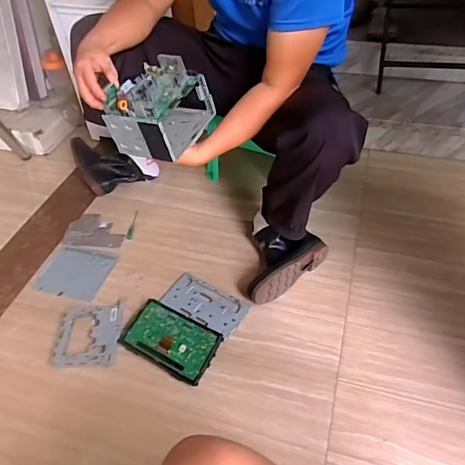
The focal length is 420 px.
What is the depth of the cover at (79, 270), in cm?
110.1
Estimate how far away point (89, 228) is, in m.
1.193
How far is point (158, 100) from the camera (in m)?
0.832
